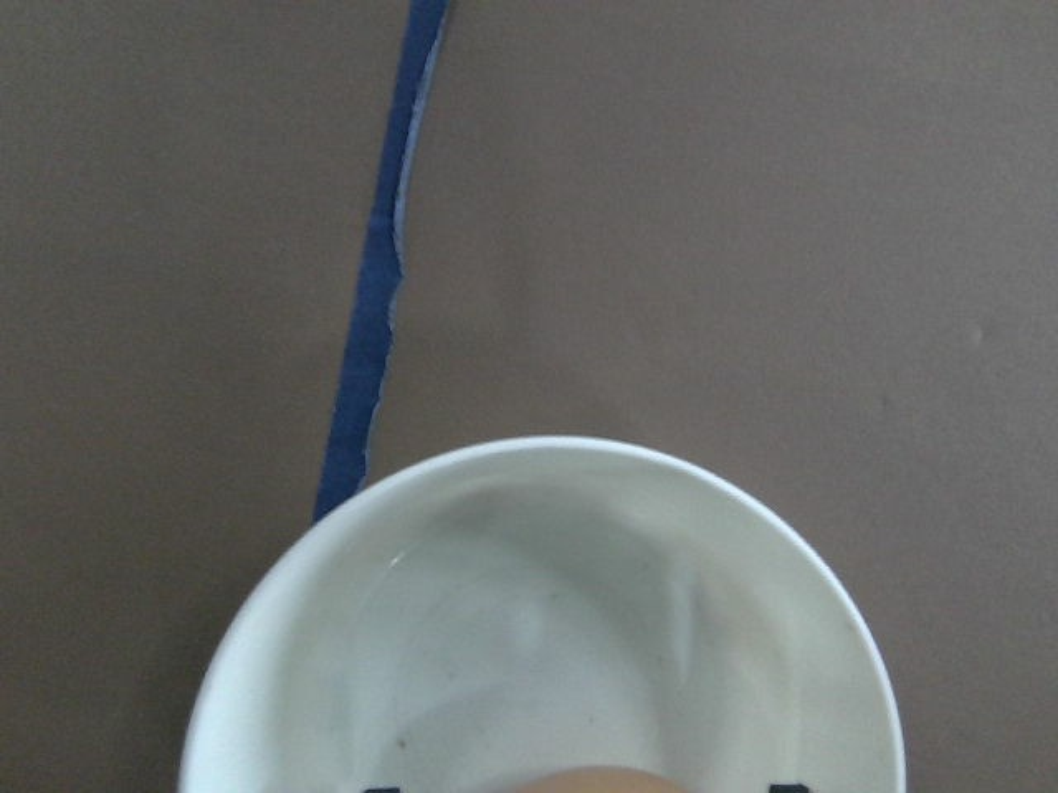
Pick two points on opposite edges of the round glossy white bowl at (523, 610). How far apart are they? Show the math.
Actual span: about 12.8 cm
Edges: (238, 615), (858, 615)
Apparent span = 858 - 238 = 620 px
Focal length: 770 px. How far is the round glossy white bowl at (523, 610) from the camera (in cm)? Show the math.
Depth = focal length * actual span / apparent span = 770 * 12.8 / 620 = 15.9 cm
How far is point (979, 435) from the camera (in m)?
0.184
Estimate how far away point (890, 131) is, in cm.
18.2
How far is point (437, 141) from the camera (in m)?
0.174
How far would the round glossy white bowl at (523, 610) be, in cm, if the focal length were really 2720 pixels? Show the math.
Depth = focal length * actual span / apparent span = 2720 * 12.8 / 620 = 56.2 cm
